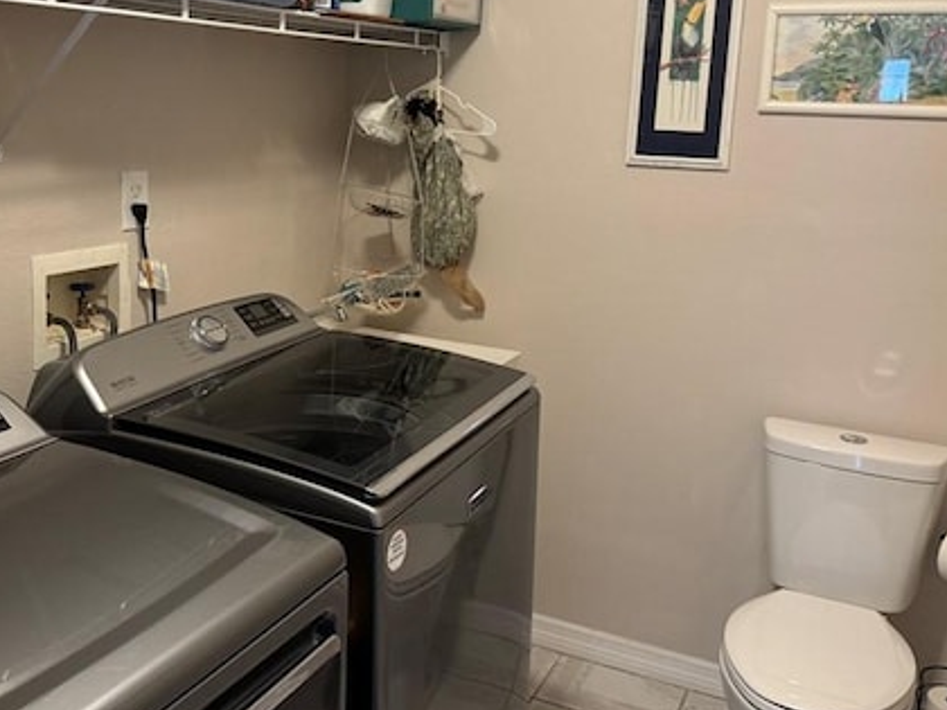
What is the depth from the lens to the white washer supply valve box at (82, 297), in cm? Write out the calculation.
Opposite edges: (125, 242), (34, 369)
True size across the view ≈ 30.3 cm
Apparent size = √((125 - 34)² + (369 - 242)²) = 156 px
Focal length ≈ 950 px
Depth = focal length × true size / apparent size = 950 × 30.3 / 156 = 184.5 cm
